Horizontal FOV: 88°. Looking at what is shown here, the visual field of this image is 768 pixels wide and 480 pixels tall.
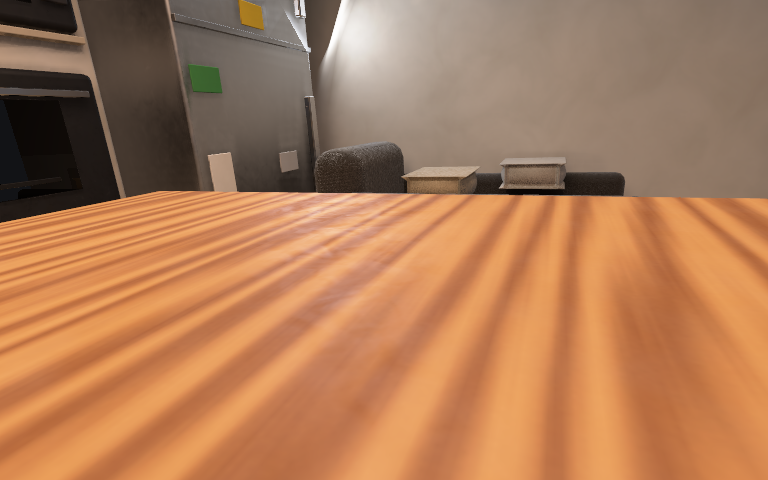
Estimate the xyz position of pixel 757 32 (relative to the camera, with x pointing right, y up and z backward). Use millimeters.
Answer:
(1981, 1101, -2111)

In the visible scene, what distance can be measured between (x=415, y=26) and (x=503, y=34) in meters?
0.606

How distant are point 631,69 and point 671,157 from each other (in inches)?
22.93

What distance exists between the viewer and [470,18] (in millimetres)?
2618

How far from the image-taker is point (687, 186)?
242.2 cm

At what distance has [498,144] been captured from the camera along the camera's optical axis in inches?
109.20

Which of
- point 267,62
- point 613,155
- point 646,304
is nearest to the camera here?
point 646,304

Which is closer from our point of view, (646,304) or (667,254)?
(646,304)

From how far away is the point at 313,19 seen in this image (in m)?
3.033

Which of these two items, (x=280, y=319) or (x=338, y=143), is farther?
(x=338, y=143)

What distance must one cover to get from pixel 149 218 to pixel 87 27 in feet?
6.763

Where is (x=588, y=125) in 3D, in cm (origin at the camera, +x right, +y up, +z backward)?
(130.1, 72.8, -253.2)

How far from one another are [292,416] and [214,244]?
0.906 feet

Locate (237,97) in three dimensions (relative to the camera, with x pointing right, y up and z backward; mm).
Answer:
(-779, 758, -2118)

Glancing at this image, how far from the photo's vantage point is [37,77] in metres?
1.659

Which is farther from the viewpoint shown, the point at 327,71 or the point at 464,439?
the point at 327,71

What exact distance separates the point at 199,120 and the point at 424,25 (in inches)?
66.67

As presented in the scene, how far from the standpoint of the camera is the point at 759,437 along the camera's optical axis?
127 millimetres

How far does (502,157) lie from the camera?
278.8 cm

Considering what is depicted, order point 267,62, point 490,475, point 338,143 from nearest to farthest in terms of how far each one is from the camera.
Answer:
point 490,475, point 267,62, point 338,143

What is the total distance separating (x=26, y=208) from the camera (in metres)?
1.650

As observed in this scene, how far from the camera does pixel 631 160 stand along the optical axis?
2496 mm

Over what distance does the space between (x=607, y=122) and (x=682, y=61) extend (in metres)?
0.469
